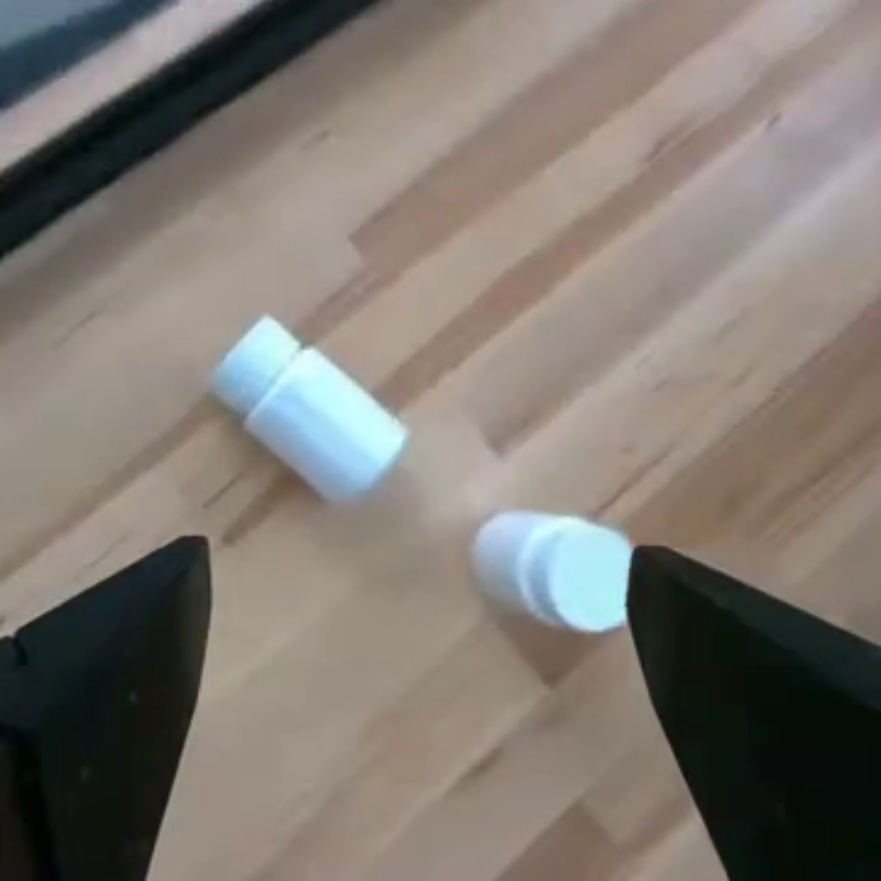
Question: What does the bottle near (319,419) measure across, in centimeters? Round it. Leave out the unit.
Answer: 4

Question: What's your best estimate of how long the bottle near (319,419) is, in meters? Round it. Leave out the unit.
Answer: 0.07

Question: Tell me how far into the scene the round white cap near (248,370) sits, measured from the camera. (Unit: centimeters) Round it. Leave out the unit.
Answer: 28

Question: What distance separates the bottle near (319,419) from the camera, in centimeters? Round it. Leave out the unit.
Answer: 28

